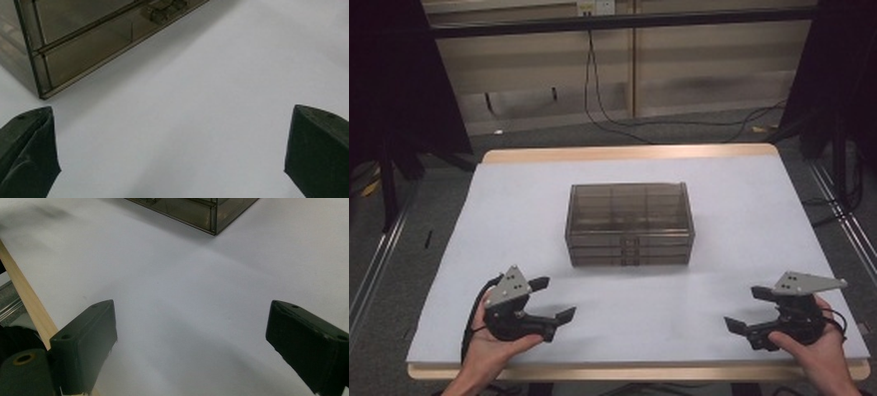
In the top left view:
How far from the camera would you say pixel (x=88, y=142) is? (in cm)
Around 16.6 cm.

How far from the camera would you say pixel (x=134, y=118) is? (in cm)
Around 18.3 cm.

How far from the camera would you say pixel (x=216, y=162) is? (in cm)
Around 17.3 cm.

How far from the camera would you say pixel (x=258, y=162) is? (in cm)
Around 17.8 cm.

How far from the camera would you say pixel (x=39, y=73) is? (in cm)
Around 16.6 cm.

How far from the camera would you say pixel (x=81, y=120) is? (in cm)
Around 17.5 cm.

